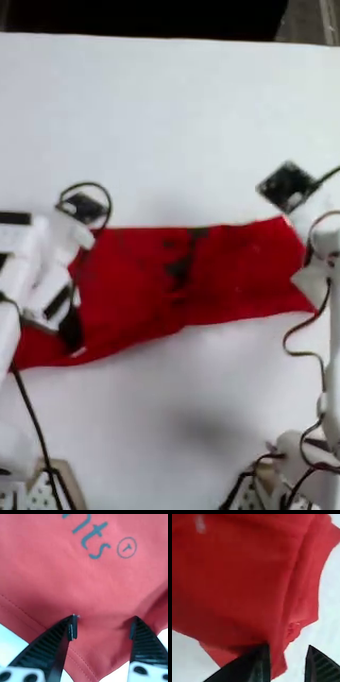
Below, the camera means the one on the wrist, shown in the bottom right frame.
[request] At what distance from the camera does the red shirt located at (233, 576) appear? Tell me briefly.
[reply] Close to 13.7 cm.
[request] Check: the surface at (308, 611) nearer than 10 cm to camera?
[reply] no
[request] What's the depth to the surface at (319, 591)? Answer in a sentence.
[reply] Its depth is about 16.1 cm.
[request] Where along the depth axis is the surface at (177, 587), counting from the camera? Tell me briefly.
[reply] Roughly 13.4 cm.
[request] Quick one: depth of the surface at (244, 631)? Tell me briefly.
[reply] Roughly 14.0 cm.
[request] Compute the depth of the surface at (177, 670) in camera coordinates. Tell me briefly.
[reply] Around 15.9 cm.
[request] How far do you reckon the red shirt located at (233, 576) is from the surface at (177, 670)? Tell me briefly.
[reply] approx 6.8 cm
